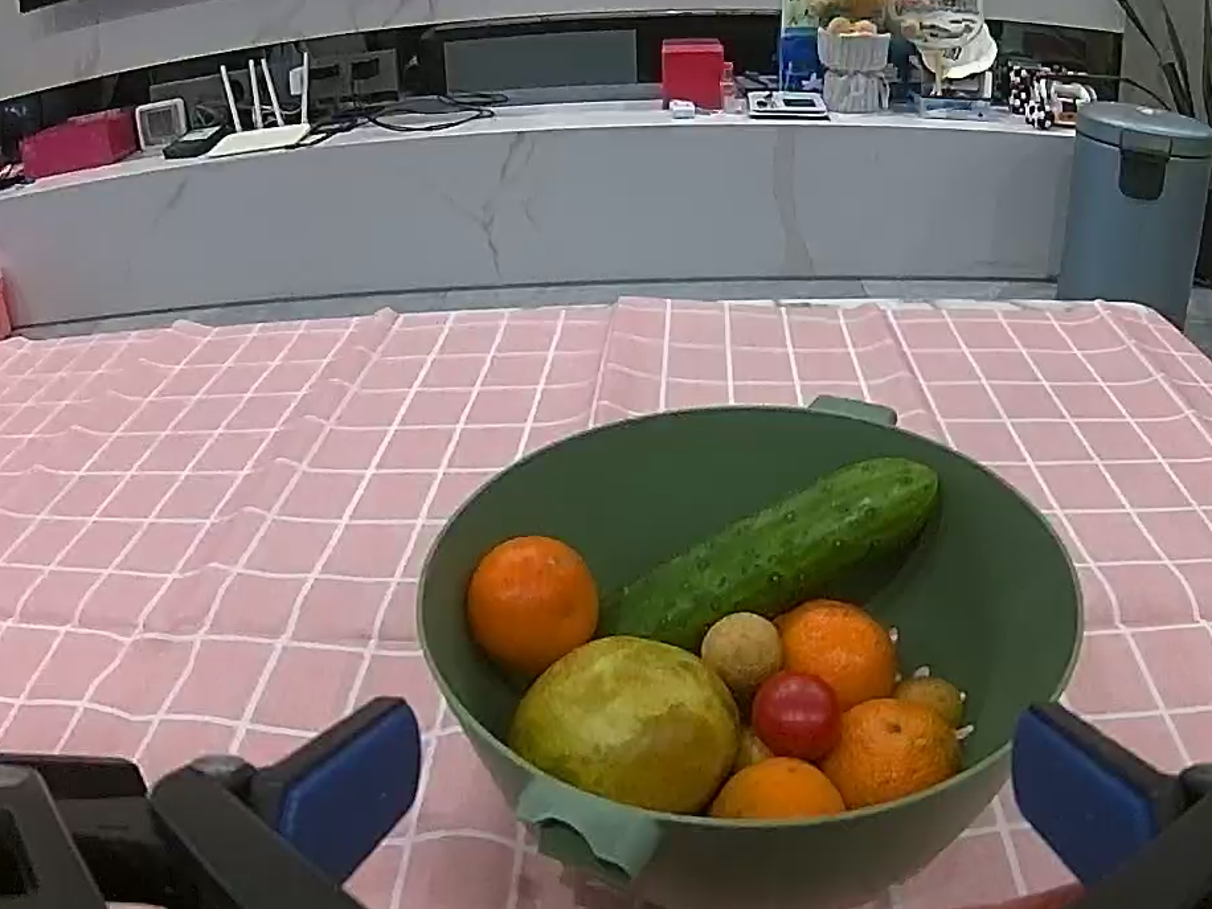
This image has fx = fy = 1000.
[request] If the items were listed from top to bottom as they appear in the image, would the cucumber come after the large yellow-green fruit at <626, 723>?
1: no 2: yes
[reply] 1
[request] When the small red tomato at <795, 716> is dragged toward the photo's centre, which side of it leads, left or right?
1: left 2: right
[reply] 1
